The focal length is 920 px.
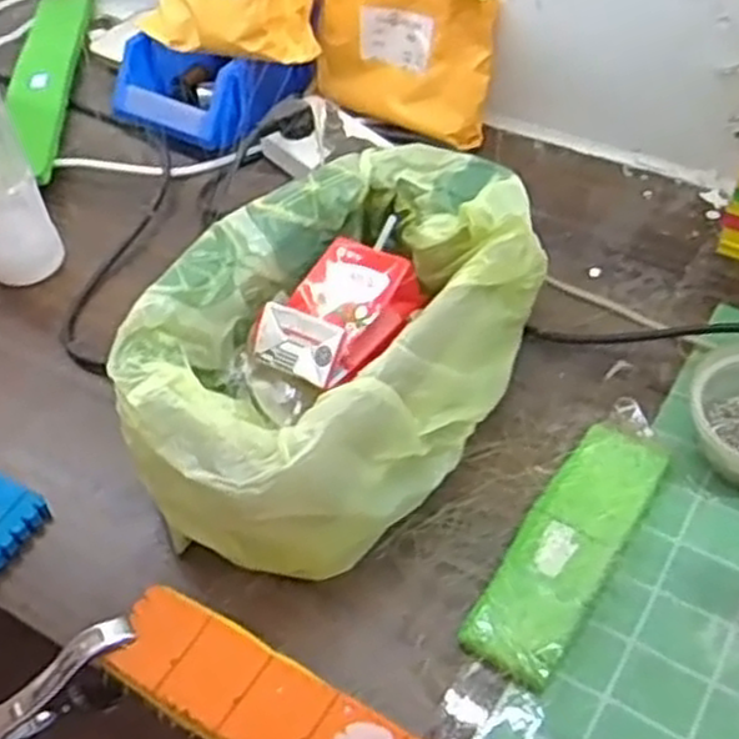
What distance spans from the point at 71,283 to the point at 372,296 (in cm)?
28.5

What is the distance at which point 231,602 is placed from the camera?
0.56m

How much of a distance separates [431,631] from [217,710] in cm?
13.0

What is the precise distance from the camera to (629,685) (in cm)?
50.1

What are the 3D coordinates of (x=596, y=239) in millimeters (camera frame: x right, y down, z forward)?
(182, -105, 743)

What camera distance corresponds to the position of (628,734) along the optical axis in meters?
0.49

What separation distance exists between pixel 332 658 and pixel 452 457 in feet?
0.46

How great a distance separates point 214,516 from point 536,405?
0.23 m

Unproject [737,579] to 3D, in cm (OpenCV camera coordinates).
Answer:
(21.7, 12.4, 53.9)

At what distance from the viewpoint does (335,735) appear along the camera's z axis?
1.547ft

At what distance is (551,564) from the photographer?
0.54 m

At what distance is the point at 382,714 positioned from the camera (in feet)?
1.62

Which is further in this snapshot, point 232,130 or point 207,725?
point 232,130

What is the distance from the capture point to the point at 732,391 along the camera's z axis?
1.999ft

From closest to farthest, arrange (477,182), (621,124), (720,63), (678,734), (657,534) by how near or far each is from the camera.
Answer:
(678,734)
(657,534)
(477,182)
(720,63)
(621,124)

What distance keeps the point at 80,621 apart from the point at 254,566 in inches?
4.40

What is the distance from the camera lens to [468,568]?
0.56m

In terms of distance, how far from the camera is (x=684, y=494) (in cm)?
57.2

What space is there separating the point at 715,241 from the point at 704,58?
0.14 m

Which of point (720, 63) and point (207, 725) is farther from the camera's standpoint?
point (720, 63)

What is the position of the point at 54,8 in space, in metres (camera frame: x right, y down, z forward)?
(-0.346, -0.397, 1.020)

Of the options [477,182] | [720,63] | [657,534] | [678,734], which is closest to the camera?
[678,734]
